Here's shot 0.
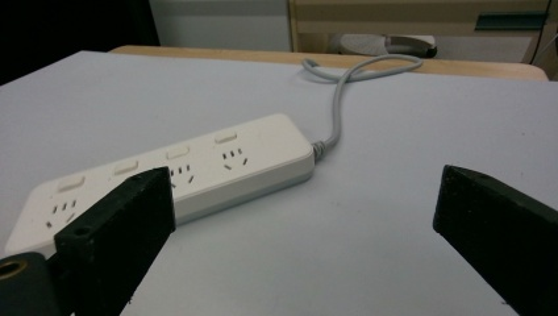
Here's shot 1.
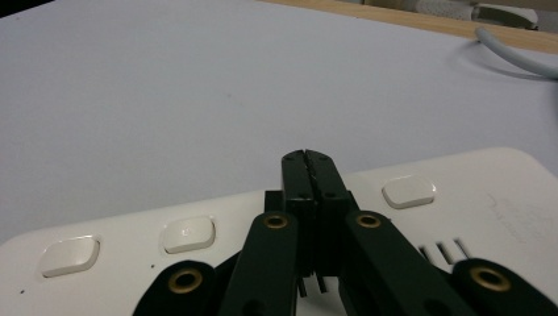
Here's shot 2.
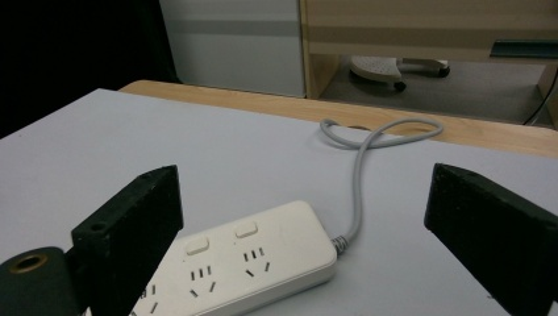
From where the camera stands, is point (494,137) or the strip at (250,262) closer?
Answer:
The strip at (250,262).
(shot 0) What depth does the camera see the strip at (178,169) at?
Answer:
Around 22.0 cm.
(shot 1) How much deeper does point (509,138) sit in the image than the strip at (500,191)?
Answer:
Around 5.6 cm.
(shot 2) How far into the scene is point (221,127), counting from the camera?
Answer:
Around 42.9 cm.
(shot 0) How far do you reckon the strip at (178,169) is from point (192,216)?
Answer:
Around 3.9 cm.
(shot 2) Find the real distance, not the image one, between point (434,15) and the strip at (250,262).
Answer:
Around 128.1 cm.
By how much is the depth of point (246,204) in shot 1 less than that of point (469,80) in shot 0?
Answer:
21.3 cm.
